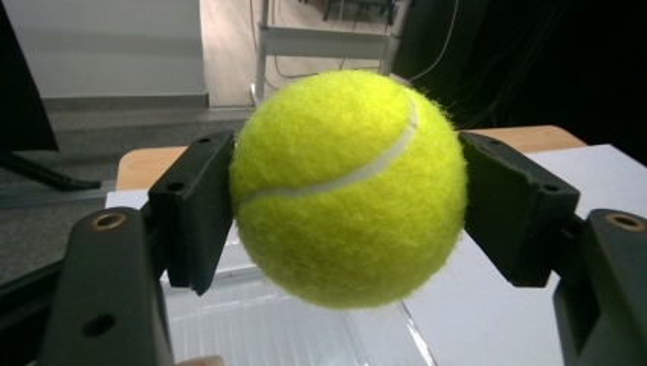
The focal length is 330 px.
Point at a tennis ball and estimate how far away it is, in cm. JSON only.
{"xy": [348, 177], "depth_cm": 7.8}
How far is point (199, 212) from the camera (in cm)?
8.0
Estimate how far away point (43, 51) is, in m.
1.376
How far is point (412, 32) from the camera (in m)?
2.025
